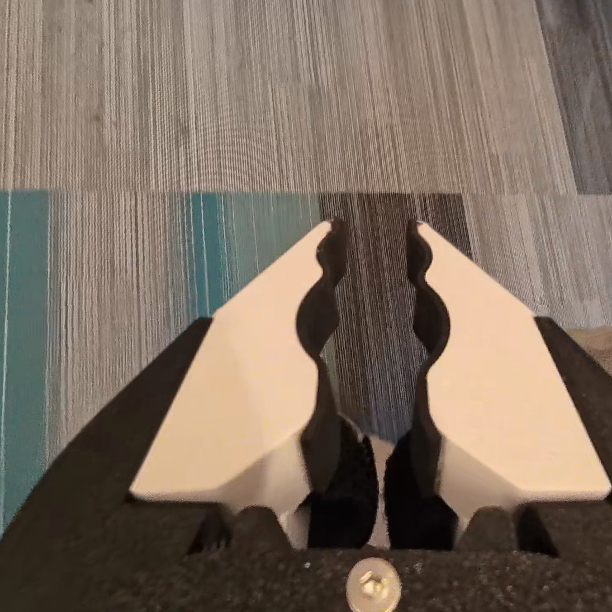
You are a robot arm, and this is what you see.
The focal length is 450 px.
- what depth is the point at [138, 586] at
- That's 5.8 cm.
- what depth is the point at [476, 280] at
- That's 10.2 cm.
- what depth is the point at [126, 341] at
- That's 112.0 cm.
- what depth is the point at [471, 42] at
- That's 142.7 cm.
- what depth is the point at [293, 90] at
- That's 128.6 cm.
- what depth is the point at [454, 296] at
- That's 9.8 cm.
